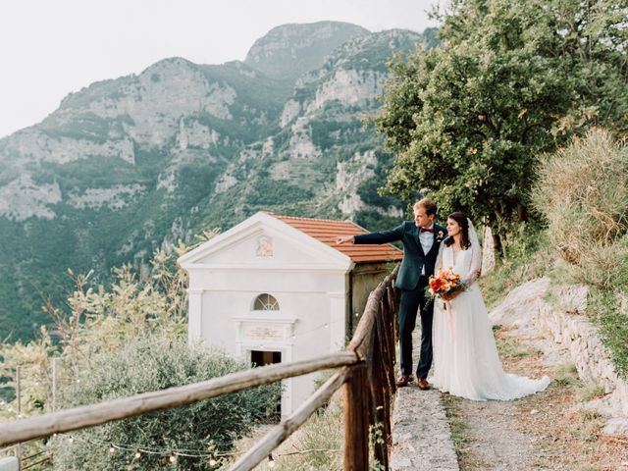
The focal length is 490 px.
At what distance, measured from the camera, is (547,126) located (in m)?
13.9

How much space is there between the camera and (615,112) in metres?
14.3

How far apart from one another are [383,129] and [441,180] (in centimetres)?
307

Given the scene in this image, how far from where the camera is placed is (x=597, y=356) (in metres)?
4.74

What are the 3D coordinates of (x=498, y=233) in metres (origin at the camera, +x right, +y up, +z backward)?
(5.40, 0.07, -14.38)

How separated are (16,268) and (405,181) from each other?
63317mm

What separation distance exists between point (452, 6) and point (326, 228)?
888cm

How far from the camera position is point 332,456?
14.0ft

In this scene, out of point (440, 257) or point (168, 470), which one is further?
point (168, 470)

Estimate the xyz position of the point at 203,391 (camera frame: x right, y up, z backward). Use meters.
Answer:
(-0.38, -0.54, -1.71)

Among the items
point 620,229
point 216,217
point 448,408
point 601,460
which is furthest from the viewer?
point 216,217

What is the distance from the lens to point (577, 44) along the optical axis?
16.5 m

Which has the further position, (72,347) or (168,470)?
(72,347)

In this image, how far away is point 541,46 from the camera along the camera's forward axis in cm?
1636

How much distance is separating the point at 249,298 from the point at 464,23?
38.2 feet

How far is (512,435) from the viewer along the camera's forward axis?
4.08 m

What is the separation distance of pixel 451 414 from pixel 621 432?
4.33 feet

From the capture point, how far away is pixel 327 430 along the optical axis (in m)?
4.95

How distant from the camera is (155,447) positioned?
29.7ft

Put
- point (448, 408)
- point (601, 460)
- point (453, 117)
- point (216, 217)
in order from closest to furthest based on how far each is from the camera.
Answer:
point (601, 460)
point (448, 408)
point (453, 117)
point (216, 217)

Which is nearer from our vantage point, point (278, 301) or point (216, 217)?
point (278, 301)

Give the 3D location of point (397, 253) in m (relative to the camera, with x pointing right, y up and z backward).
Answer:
(3.01, -0.65, -17.69)

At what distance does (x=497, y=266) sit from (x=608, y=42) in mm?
8486
